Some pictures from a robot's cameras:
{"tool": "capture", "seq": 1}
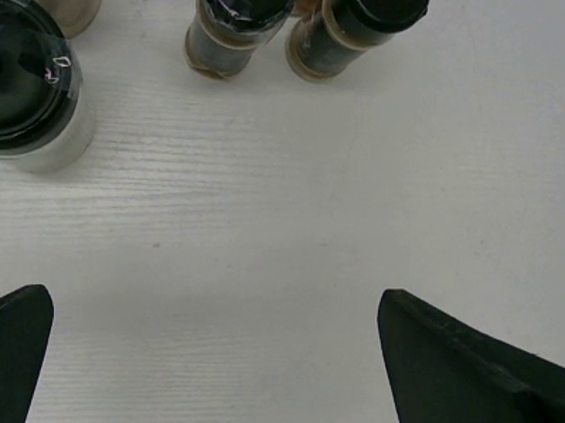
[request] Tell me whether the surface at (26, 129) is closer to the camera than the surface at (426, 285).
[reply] Yep
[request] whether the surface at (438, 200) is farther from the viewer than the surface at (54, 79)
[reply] Yep
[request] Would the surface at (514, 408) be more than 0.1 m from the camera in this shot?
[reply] Nope
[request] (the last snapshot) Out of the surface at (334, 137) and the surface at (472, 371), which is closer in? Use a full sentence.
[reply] Comparing the surface at (334, 137) and the surface at (472, 371), the smaller distance from the camera belongs to the surface at (472, 371).
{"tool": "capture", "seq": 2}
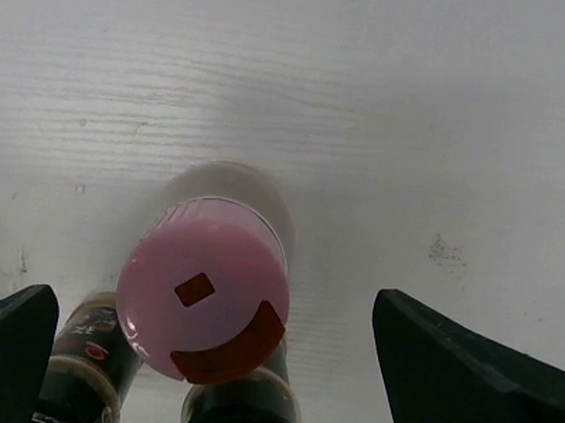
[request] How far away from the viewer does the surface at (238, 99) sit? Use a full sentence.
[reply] The camera is separated from the surface at (238, 99) by 0.240 m.
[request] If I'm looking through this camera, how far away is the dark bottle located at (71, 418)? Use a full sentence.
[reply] The picture puts the dark bottle located at (71, 418) at a depth of 0.150 m.
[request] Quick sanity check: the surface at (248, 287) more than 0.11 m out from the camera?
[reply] Yep
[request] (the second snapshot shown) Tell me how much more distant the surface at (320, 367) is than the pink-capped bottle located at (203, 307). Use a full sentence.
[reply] The surface at (320, 367) sits deeper in the scene than the pink-capped bottle located at (203, 307), by 0.116 m.
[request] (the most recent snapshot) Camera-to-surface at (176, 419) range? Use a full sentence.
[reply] From the look of it, the surface at (176, 419) is 0.258 m from the camera.
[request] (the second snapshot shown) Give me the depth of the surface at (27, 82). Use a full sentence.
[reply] The range from the camera to the surface at (27, 82) is 0.233 m.
